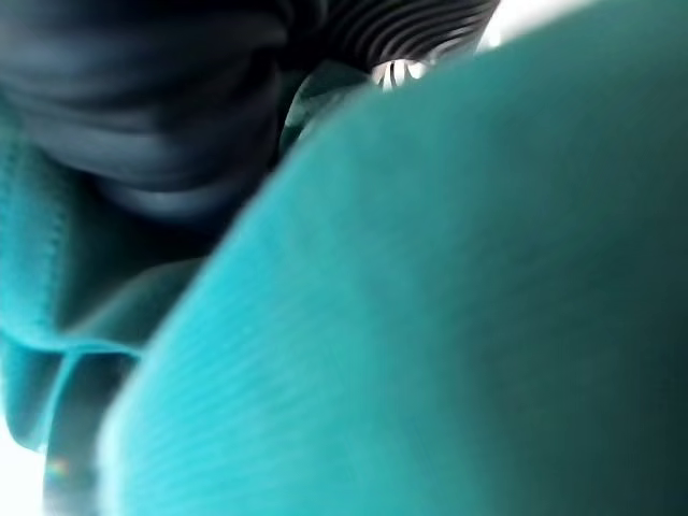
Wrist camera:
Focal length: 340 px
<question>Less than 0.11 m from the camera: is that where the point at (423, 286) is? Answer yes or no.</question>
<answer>yes</answer>
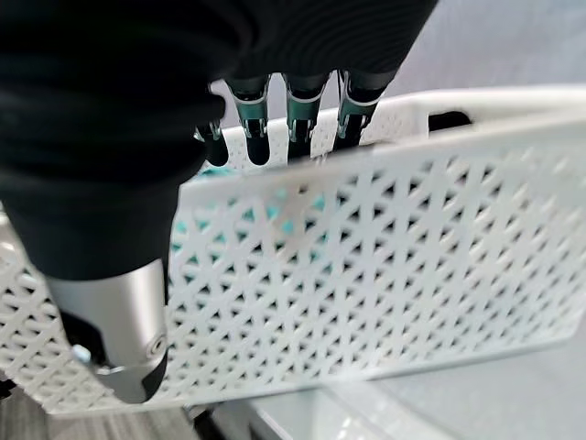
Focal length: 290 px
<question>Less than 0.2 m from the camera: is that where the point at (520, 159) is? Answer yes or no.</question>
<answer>yes</answer>
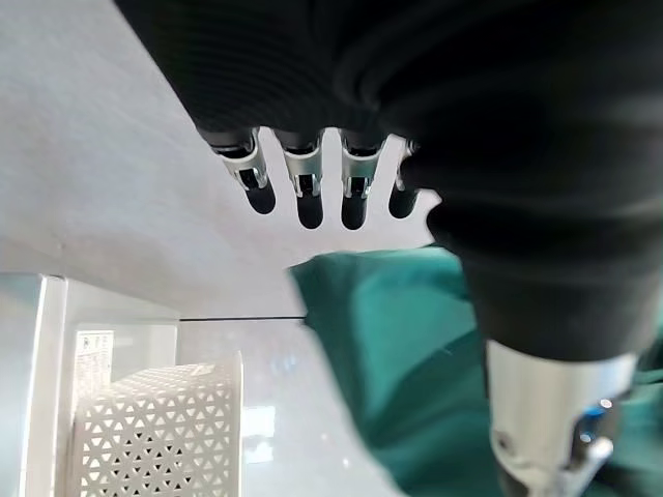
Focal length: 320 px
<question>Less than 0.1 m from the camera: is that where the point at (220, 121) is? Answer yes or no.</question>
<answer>yes</answer>
